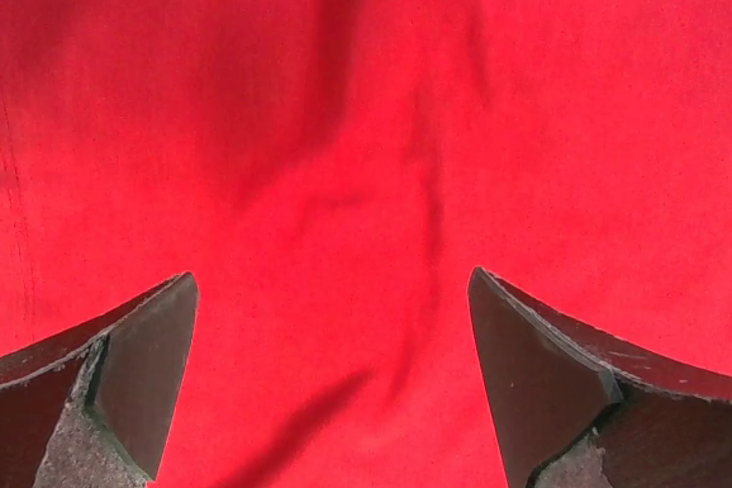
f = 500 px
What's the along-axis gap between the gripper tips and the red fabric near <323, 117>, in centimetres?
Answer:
8.2 centimetres
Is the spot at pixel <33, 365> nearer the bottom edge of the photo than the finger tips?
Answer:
yes
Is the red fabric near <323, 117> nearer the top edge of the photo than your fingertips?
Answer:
yes
